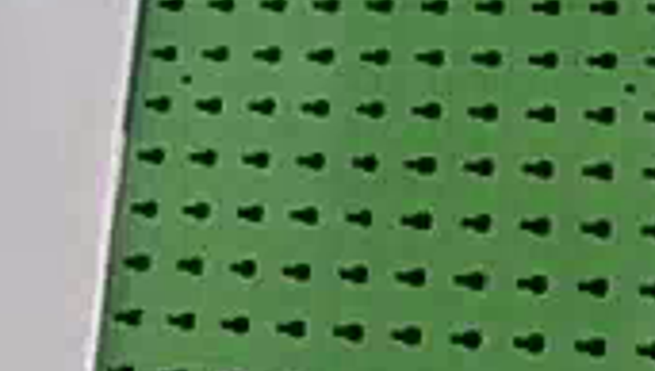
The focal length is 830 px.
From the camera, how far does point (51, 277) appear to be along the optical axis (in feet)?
2.17

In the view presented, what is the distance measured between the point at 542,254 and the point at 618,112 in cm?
13.9

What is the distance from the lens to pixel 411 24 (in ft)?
2.49

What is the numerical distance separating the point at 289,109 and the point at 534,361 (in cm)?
31.0

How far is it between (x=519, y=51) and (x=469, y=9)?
60 mm

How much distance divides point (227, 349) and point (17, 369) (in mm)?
169

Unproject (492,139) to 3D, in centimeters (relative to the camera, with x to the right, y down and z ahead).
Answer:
(14.2, -3.9, 71.3)

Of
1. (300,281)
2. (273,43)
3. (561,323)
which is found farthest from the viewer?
(273,43)

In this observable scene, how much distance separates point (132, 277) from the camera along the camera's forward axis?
0.74 metres

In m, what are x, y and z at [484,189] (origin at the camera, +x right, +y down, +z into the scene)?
(0.134, 0.004, 0.701)

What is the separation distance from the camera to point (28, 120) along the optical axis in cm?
63.4

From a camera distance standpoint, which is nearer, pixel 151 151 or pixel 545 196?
pixel 545 196

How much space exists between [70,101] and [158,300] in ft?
0.59

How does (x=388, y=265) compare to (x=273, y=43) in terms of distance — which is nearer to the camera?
(x=388, y=265)

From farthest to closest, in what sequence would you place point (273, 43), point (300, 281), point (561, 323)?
point (273, 43), point (300, 281), point (561, 323)

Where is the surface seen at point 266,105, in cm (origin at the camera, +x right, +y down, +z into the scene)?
(-5.4, -7.1, 77.2)

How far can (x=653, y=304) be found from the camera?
64.2cm

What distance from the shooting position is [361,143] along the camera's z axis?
2.416 feet

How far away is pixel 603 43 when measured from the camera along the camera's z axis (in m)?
0.72

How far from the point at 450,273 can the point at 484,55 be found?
0.650 feet

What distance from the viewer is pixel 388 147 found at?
73.0 centimetres

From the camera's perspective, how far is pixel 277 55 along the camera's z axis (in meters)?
0.79
